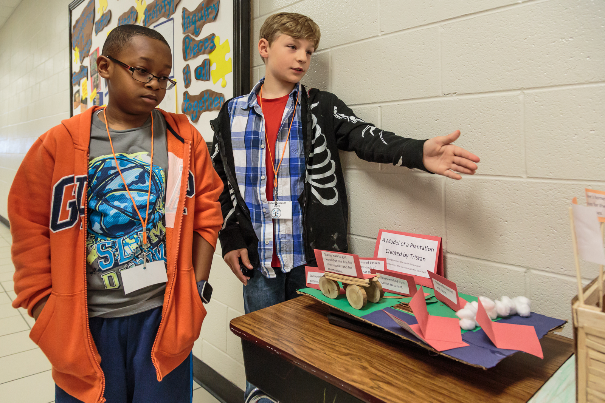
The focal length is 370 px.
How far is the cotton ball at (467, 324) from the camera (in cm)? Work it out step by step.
Edge pixels: (459, 324), (475, 324)
Physical span ≈ 3.2 cm
Apparent span = 475 − 459 = 16 px
Distance from the camera = focal length × physical span / apparent span = 370 × 3.2 / 16 = 74.0 cm
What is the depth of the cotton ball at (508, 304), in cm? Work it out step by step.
Edge pixels: (503, 295), (515, 313)
Physical span ≈ 4.7 cm
Apparent span = √((515 − 503)² + (313 − 295)²) = 22 px
Distance from the camera = focal length × physical span / apparent span = 370 × 4.7 / 22 = 79.0 cm
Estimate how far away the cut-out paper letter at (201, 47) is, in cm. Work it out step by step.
Edge pixels: (182, 46), (216, 46)
Physical span ≈ 17.0 cm
Apparent span = 216 − 182 = 34 px
Distance from the camera = focal length × physical span / apparent span = 370 × 17.0 / 34 = 185.0 cm
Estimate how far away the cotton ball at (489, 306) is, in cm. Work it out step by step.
Edge pixels: (482, 296), (495, 319)
Physical span ≈ 5.5 cm
Apparent span = √((495 − 482)² + (319 − 296)²) = 26 px
Distance from the camera = focal length × physical span / apparent span = 370 × 5.5 / 26 = 78.3 cm
